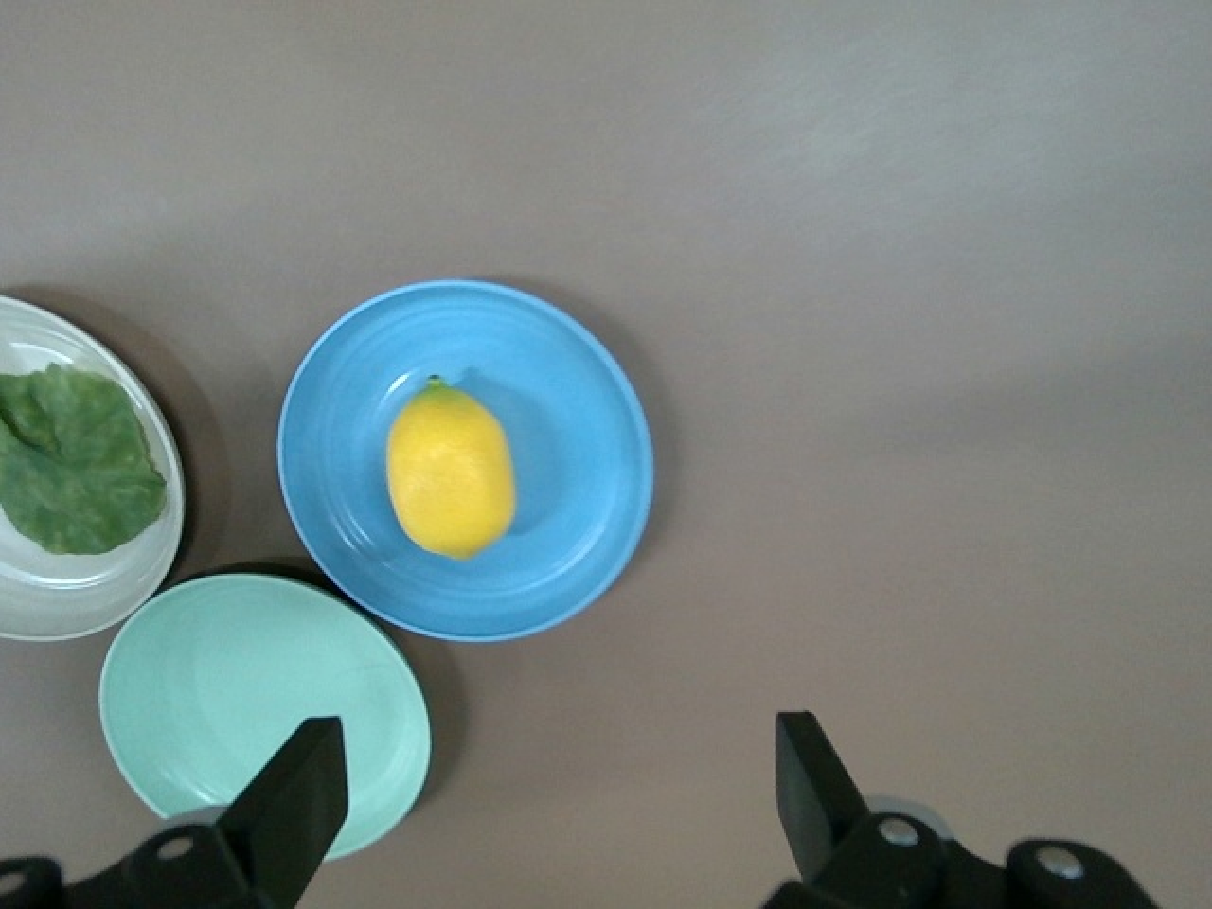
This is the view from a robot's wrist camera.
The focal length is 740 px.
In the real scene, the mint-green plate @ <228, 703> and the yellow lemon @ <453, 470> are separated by twenty-four centimetres, point to point.
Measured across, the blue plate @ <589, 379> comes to nineteen centimetres.
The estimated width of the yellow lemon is six centimetres.
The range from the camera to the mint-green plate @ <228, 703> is forty-four centimetres.
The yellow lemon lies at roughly thirty-four centimetres from the camera.
